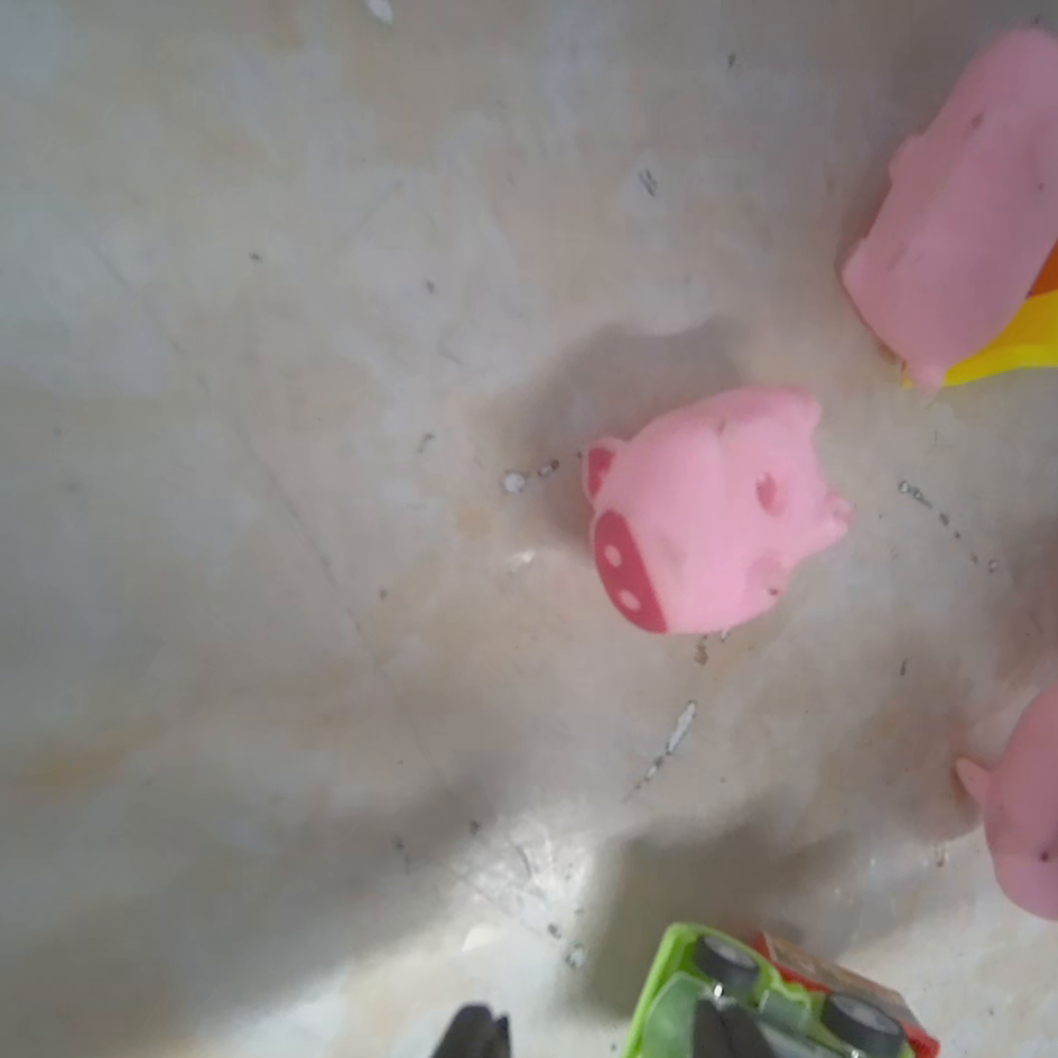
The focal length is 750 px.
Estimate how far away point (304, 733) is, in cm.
10.9
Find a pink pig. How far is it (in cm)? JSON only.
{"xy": [715, 502], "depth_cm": 10.2}
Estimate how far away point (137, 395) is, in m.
0.096
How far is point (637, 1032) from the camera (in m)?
0.122
